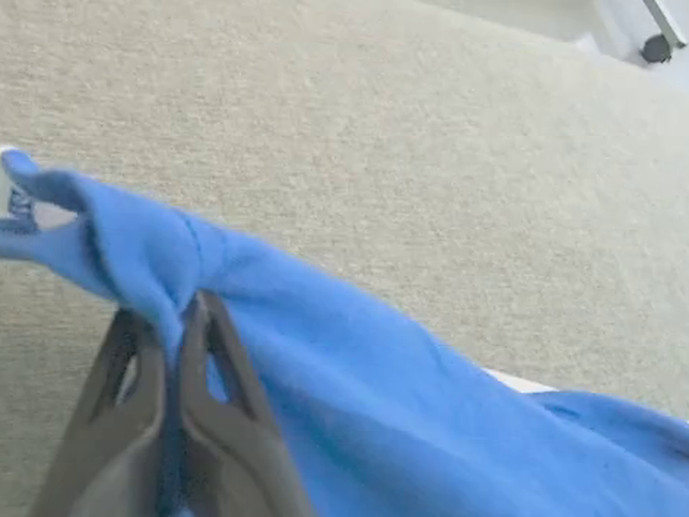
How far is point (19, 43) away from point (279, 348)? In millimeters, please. 151 mm
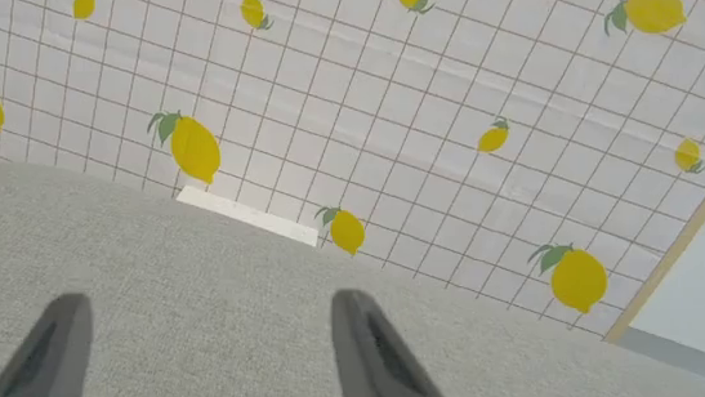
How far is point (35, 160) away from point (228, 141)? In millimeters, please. 314 mm
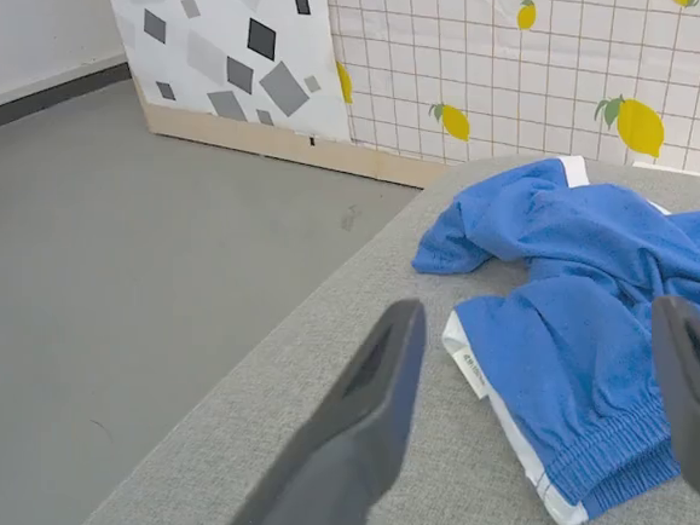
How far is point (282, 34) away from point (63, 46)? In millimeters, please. 868 mm
